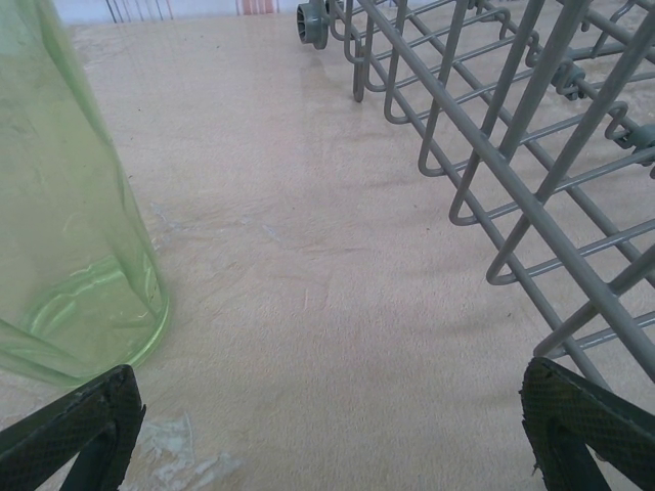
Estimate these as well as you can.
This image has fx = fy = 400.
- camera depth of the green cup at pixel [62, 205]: 9.3 centimetres
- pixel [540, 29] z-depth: 32.9 centimetres
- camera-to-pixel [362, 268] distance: 18.9 centimetres
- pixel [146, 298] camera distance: 14.5 centimetres
